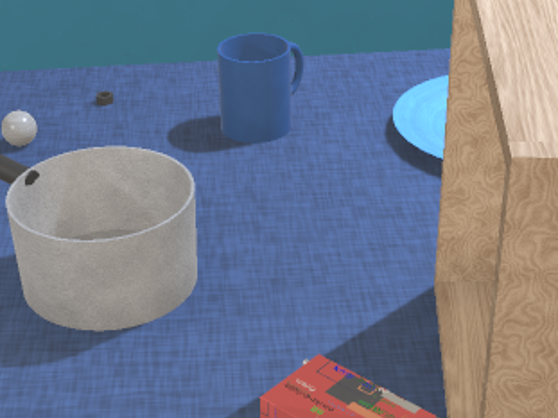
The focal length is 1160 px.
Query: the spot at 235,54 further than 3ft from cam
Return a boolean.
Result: True
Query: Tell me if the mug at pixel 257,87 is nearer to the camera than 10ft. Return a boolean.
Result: True
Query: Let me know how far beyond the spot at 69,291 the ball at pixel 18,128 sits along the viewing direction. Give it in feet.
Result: The ball at pixel 18,128 is 1ft farther back.
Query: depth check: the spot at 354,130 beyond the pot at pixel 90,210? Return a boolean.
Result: True
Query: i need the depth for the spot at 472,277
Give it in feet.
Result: It's 3ft away.
